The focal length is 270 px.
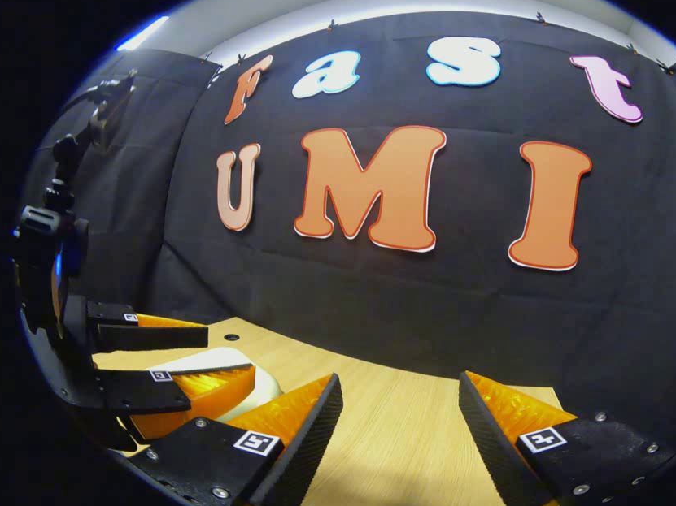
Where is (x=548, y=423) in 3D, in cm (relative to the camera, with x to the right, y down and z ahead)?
(7.8, 7.4, 5.8)

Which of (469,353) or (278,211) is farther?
(278,211)

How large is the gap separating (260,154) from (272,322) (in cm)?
57.4

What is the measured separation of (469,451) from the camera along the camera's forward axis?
29.1 centimetres

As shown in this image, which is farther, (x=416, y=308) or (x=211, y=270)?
(x=211, y=270)

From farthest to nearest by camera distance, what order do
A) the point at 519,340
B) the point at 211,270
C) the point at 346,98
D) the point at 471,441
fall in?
the point at 211,270
the point at 346,98
the point at 519,340
the point at 471,441

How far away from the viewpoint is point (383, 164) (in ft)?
1.718

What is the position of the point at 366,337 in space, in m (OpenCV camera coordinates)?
(0.066, 0.234, 0.628)

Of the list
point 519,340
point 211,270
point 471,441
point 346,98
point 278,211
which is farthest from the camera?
point 211,270

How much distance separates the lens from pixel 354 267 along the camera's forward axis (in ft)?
1.987

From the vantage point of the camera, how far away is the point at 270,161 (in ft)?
2.258

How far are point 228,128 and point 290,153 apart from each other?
0.366 meters

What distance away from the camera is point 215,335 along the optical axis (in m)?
0.803

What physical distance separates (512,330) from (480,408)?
1.567 ft

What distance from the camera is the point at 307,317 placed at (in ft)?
2.350

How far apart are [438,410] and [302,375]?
1.103 ft

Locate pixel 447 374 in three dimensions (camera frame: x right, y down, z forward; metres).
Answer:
(0.253, 0.325, 0.537)

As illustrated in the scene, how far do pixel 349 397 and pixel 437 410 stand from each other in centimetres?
19.4

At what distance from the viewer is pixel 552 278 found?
1.282ft

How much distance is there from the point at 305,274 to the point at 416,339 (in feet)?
1.084

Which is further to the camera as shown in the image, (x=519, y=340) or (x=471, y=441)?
(x=519, y=340)

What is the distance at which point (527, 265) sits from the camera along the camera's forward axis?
0.411 metres

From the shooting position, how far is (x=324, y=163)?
596mm
